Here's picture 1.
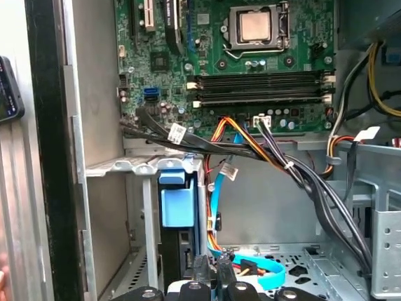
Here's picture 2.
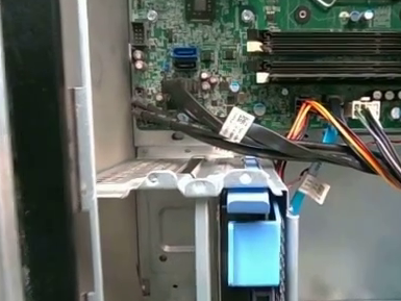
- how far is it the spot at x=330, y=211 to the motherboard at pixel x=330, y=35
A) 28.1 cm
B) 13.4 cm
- B) 13.4 cm
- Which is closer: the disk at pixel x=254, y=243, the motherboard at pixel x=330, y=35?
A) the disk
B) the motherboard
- A) the disk
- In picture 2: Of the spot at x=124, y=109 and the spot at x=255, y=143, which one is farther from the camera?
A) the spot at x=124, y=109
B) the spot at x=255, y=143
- A) the spot at x=124, y=109
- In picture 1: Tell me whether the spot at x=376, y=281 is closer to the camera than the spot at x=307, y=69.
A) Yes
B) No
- A) Yes
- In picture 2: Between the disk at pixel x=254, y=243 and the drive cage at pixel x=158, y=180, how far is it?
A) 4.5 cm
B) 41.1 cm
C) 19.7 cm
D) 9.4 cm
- A) 4.5 cm
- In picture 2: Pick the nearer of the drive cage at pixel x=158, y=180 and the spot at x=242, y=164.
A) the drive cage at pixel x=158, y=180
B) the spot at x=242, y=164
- A) the drive cage at pixel x=158, y=180
